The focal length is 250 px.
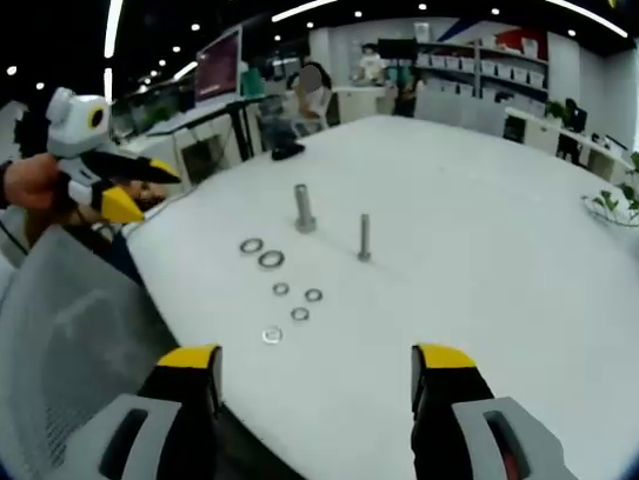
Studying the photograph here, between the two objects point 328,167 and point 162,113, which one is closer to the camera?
point 328,167

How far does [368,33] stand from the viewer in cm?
340.8

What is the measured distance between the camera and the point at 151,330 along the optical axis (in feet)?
0.825

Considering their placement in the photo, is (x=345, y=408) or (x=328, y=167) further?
(x=328, y=167)

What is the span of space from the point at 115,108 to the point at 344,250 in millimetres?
5112

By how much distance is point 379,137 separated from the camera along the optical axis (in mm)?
769

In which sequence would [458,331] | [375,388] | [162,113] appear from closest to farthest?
[375,388] < [458,331] < [162,113]

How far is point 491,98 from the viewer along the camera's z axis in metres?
3.015

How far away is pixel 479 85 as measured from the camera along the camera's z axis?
3.041 metres

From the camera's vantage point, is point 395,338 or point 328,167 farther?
point 328,167

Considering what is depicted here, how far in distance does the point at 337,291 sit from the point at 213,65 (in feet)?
2.799

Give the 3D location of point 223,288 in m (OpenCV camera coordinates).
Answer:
(-0.116, 0.059, 0.281)

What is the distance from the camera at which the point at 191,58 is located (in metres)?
3.533

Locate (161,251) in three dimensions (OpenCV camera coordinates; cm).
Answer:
(-26.3, 1.9, 35.8)

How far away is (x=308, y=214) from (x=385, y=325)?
0.190m

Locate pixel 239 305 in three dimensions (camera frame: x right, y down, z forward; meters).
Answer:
(-0.088, 0.072, 0.260)

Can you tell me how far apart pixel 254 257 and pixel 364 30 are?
5.095m

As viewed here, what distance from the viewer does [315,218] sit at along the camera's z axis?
0.391 meters

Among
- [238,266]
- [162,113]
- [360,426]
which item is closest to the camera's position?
[360,426]

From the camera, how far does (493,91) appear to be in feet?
9.569

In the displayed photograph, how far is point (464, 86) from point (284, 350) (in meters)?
4.897

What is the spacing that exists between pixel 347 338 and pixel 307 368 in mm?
47

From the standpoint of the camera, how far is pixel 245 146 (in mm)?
905
